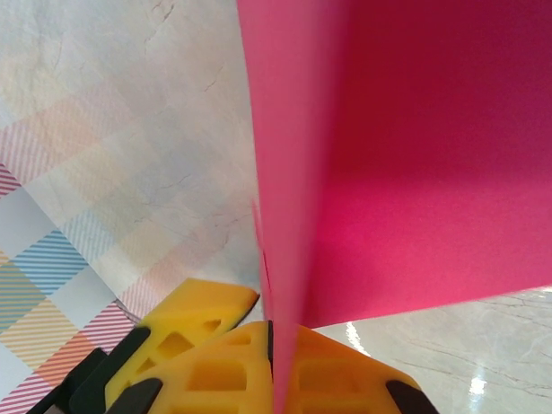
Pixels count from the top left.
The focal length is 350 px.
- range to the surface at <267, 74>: 4.3 inches
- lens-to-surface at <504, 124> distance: 3.1 inches
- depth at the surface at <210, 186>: 7.0 inches
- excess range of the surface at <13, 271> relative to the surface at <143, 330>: 16.8 inches
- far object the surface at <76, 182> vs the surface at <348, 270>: the surface at <76, 182>
